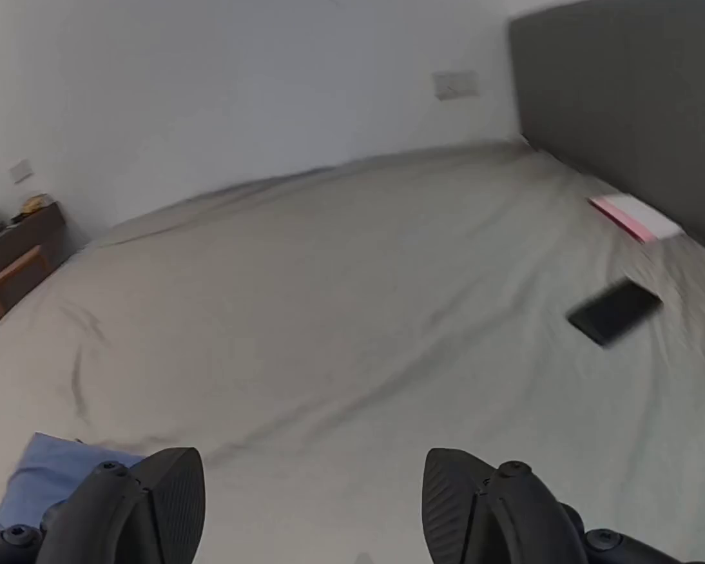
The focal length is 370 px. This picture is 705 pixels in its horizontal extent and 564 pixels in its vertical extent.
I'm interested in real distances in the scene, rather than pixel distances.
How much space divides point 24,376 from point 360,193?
40.21 inches

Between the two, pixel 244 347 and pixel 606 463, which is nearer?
pixel 606 463

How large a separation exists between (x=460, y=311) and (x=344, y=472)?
296mm

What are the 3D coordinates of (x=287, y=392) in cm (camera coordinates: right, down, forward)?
(-8.2, 14.3, 45.2)

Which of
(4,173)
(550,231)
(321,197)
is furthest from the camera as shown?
(4,173)

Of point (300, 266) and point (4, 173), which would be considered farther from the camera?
point (4, 173)

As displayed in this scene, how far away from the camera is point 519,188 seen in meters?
0.910

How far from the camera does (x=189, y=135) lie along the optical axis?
4.534ft

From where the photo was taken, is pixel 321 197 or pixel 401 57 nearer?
pixel 321 197

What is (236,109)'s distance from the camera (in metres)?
1.339

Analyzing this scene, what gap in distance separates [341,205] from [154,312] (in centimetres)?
57.9

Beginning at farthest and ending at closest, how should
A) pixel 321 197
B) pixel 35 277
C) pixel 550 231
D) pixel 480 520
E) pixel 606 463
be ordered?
pixel 35 277 → pixel 321 197 → pixel 550 231 → pixel 606 463 → pixel 480 520

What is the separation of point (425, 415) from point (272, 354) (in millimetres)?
244

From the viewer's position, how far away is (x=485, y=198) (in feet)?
2.901

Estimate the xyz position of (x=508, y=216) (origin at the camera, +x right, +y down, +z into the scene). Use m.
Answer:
(0.353, -0.147, 0.776)

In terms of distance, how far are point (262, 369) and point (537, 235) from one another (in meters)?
0.580

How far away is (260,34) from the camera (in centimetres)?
119.0

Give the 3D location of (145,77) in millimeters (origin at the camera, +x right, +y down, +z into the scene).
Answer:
(-853, -888, 1231)

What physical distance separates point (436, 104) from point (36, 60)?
1889 millimetres

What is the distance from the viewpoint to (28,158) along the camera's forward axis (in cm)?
134.7

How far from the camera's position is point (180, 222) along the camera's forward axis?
4.077 feet

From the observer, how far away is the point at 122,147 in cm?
138.1

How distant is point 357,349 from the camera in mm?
504
